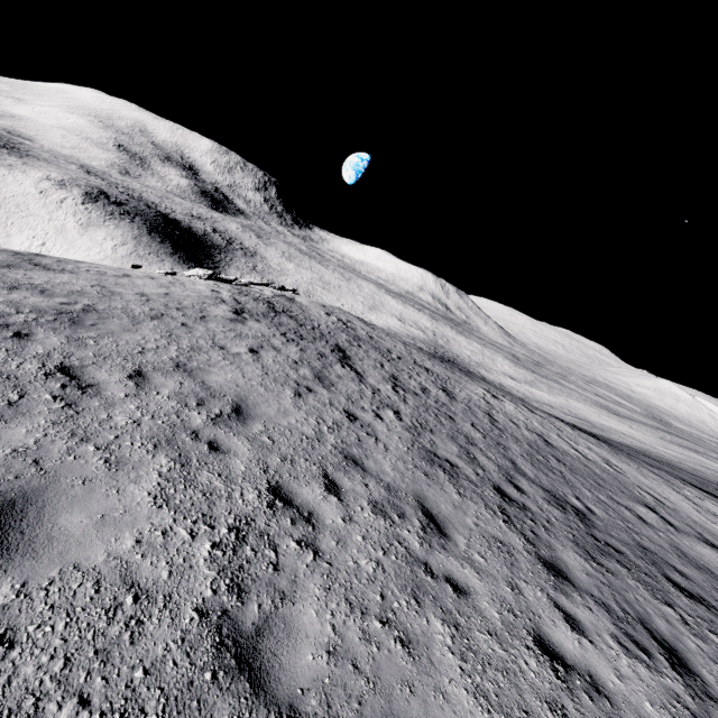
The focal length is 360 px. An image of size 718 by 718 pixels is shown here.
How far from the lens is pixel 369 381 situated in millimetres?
12734

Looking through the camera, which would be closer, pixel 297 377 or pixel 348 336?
pixel 297 377

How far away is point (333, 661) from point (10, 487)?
3.70m

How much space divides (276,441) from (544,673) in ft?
16.2

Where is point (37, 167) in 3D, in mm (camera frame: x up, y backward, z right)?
(37896, -71125, -63679)

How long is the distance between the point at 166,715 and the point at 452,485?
6.38 meters

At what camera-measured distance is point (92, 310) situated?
859cm

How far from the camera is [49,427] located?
4645 millimetres

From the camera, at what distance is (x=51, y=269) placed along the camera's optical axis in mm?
10469

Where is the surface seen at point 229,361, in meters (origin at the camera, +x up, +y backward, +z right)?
(-0.07, -9.15, -3.30)

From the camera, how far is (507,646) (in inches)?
176

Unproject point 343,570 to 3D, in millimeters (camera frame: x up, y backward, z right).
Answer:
(-2651, -4500, -190)

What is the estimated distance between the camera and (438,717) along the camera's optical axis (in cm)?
336

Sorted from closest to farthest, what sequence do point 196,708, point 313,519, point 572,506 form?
point 196,708
point 313,519
point 572,506

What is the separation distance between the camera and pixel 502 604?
5125 mm

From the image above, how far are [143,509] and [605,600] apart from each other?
297 inches

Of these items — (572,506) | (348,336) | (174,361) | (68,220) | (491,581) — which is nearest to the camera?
(491,581)

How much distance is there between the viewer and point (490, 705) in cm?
369

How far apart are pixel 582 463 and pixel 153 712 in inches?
638

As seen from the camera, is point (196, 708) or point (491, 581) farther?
point (491, 581)

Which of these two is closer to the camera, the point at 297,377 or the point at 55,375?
the point at 55,375

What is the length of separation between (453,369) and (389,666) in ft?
71.1

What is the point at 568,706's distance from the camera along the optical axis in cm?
405
